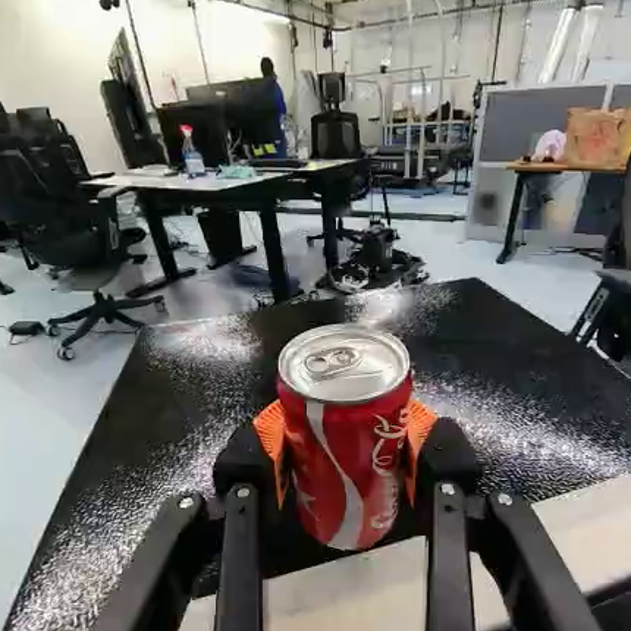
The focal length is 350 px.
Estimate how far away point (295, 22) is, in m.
5.828
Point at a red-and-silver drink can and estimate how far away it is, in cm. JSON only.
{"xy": [344, 373], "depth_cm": 14.1}
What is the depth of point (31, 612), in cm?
17.2
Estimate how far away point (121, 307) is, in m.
2.156
